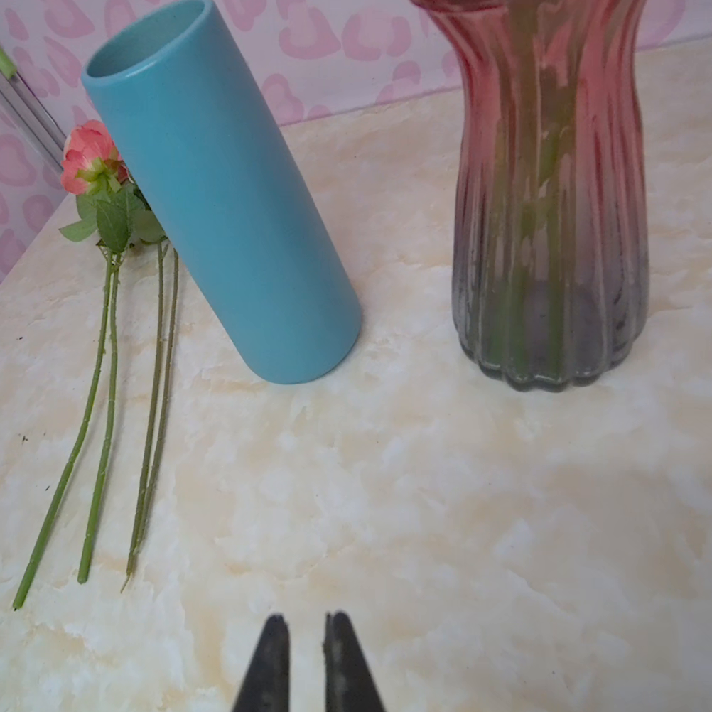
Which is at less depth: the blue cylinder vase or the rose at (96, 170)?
the blue cylinder vase
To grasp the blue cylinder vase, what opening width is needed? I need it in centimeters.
7.9cm
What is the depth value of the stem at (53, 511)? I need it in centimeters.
38.0cm
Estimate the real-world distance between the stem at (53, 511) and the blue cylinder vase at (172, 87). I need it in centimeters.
31.3cm
